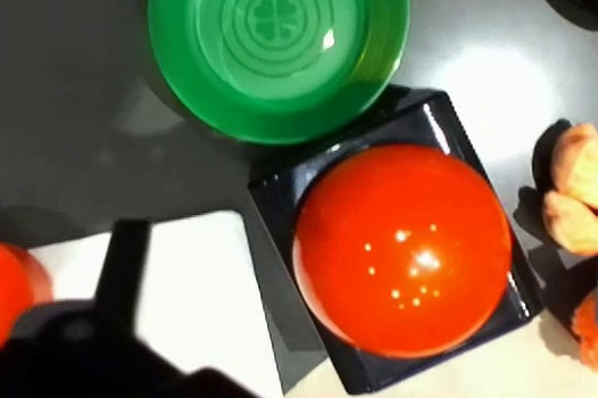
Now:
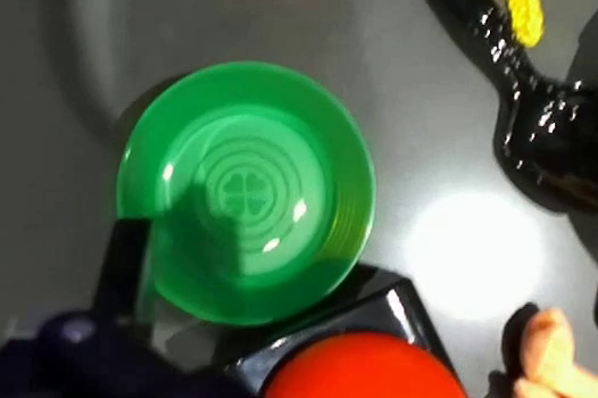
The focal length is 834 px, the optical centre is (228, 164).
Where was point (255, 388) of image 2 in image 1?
[295, 204]
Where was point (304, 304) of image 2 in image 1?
[338, 122]
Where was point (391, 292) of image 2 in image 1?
[426, 106]
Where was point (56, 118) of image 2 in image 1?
out of view
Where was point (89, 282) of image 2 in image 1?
[122, 114]
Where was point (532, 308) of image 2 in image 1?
[564, 125]
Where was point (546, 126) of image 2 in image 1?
out of view
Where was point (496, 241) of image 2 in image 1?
[528, 60]
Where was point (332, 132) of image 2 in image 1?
out of view
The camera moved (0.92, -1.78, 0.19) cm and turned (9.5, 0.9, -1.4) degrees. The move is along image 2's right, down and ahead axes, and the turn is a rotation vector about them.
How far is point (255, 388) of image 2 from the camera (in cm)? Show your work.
In image 1: (295, 204)
Lens distortion: small
Without the rotation = (295, 204) rotated by (-9.5, -0.9, 1.4) degrees = (280, 346)
Disparity in y = 346 − 388 = -42 px
Pixels from centre = 346 − 164 = 182 px
Depth = (focal length × move down − pixels from centre × move ahead) ÷ disparity = (834 × (-1.78) − 182 × 0.19) ÷ (-42) = (-1484.52 − 34.58) ÷ (-42) = -1519.1 ÷ (-42) = 36.2 cm
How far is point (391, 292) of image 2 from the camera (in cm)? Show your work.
In image 1: (426, 106)
Lens distortion: small
Without the rotation = (426, 106) rotated by (-9.5, -0.9, 1.4) degrees = (412, 249)
Disparity in y = 249 − 292 = -43 px
Pixels from centre = 249 − 164 = 85 px
Depth = (focal length × move down − pixels from centre × move ahead) ÷ disparity = (834 × (-1.78) − 85 × 0.19) ÷ (-43) = (-1484.52 − 16.15) ÷ (-43) = -1500.67 ÷ (-43) = 34.9 cm
